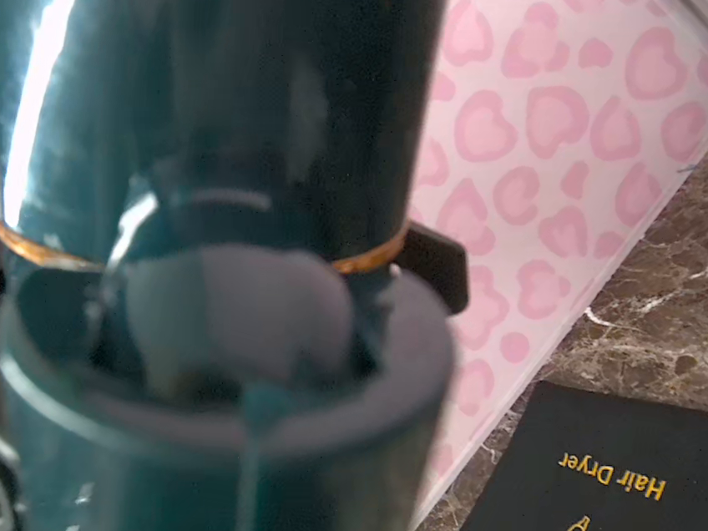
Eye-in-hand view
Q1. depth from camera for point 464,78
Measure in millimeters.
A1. approx. 679 millimeters

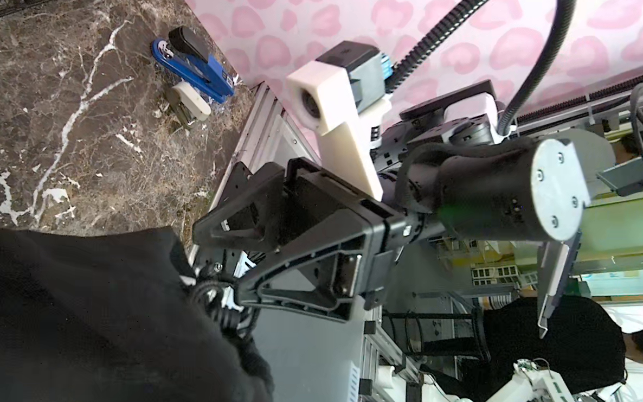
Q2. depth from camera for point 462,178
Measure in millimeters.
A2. approx. 264 millimeters

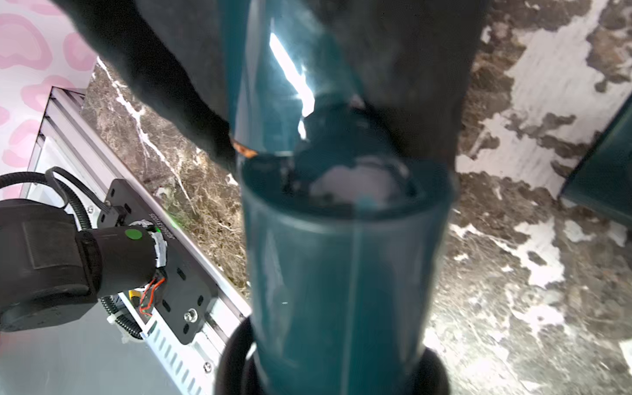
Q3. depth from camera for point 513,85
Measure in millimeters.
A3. approx. 179 millimeters

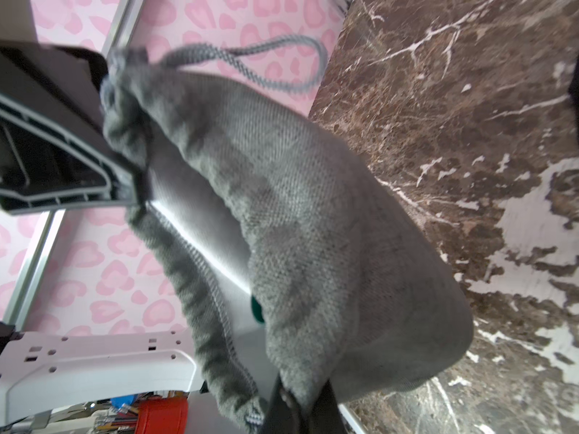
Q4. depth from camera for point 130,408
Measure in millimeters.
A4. approx. 594 millimeters

